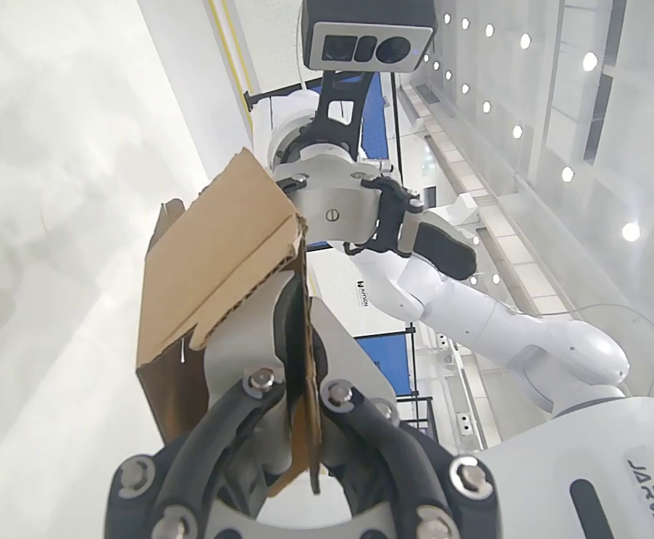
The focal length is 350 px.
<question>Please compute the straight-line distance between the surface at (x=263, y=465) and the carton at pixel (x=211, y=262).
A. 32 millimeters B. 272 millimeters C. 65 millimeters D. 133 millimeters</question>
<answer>C</answer>
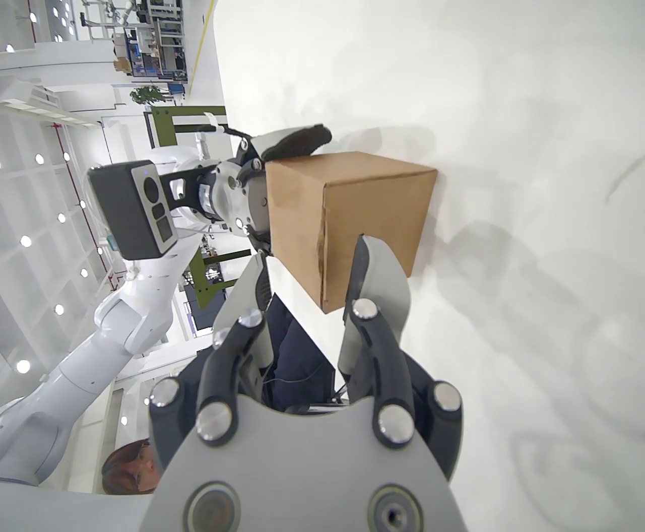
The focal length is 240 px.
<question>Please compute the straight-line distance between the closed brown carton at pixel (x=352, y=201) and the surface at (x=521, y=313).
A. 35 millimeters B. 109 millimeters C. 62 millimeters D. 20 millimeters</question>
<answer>B</answer>
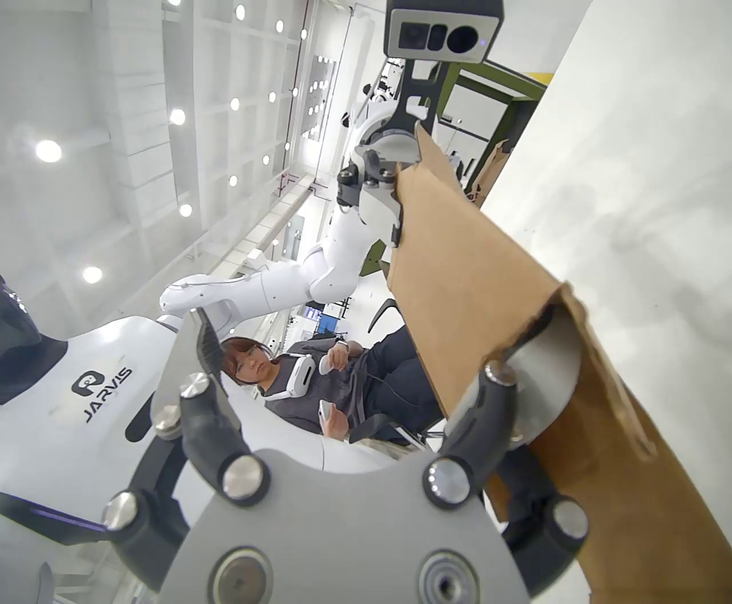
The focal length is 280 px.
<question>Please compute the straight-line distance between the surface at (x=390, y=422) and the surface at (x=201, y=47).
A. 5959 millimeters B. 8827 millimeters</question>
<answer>A</answer>
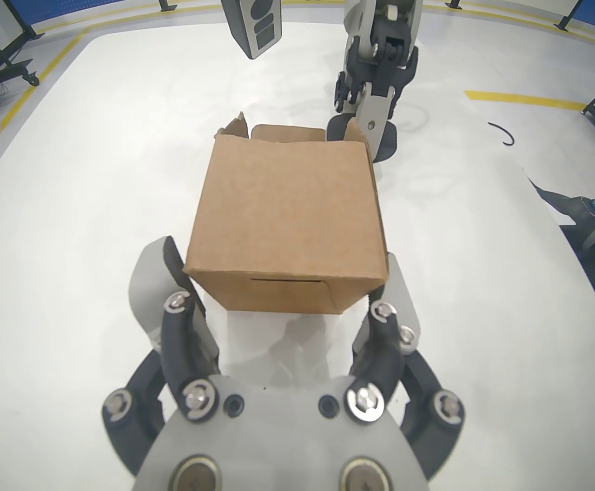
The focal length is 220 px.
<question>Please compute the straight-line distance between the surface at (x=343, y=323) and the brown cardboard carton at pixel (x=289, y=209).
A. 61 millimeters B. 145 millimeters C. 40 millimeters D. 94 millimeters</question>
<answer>D</answer>
